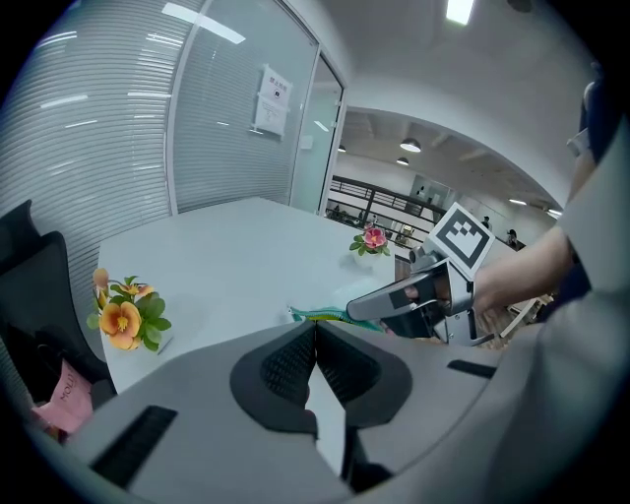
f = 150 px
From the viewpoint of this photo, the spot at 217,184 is 75.5 cm away.
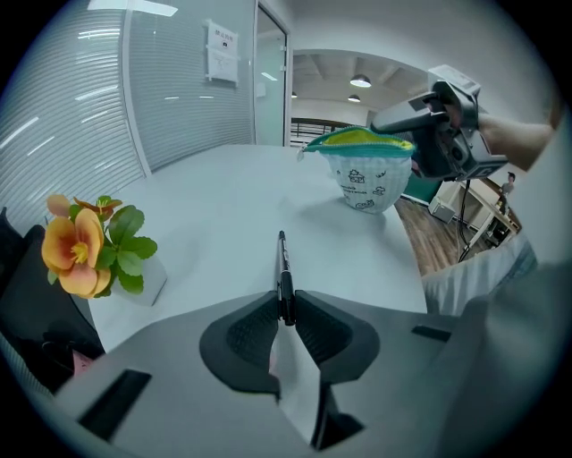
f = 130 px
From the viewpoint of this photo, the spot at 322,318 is 7.0 cm away.
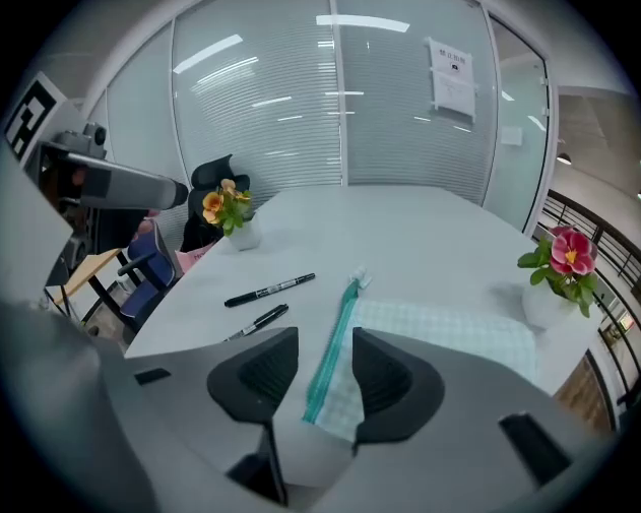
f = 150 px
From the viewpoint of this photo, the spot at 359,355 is 9.4 cm away.
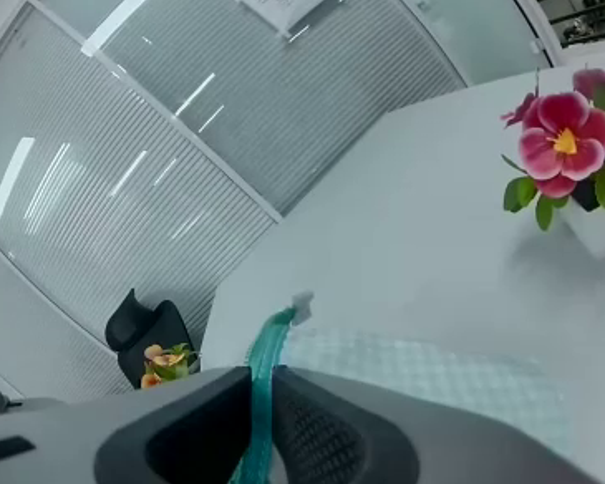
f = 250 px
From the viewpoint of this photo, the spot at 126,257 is 88.4 cm away.
